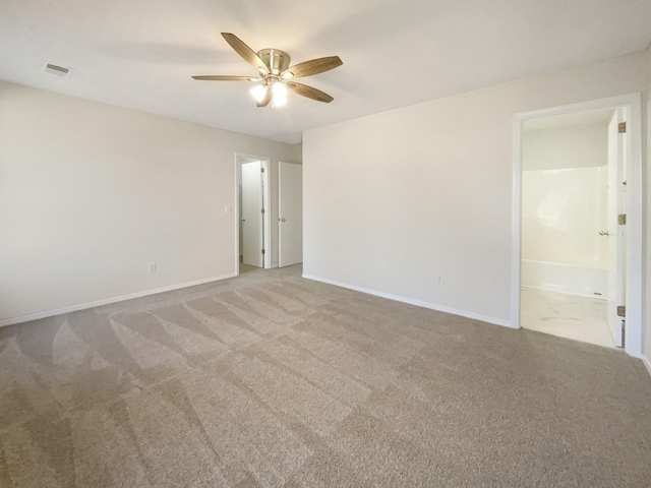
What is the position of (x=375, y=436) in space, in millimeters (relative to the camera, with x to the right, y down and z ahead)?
(262, 1001, 1450)

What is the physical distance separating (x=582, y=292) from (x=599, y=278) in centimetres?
27

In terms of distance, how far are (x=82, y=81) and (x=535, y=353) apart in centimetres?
483

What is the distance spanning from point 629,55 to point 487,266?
1994 millimetres

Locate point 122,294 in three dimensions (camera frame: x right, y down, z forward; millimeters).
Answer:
(-2613, 648, 3594)

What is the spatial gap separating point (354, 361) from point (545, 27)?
2702mm

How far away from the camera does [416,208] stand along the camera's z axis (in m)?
3.39

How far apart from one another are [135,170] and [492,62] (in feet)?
13.4

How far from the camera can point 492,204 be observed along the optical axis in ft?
9.36

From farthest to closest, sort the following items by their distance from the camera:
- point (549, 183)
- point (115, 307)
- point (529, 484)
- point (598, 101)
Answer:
1. point (549, 183)
2. point (115, 307)
3. point (598, 101)
4. point (529, 484)

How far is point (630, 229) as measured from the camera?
7.31ft

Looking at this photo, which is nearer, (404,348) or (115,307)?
(404,348)

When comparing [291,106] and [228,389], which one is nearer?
[228,389]

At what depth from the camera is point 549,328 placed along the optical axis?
2.79 m

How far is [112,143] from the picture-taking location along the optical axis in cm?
339

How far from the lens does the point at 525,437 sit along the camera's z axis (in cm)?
144

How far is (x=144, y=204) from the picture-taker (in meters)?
3.71

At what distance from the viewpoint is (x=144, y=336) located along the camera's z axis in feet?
8.48

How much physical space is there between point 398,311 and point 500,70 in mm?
2541

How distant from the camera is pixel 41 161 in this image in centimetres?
294

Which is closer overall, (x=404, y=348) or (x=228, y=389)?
(x=228, y=389)

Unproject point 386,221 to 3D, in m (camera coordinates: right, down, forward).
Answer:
(0.80, -0.30, 3.69)

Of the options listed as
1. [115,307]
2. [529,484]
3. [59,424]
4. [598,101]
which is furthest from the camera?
[115,307]
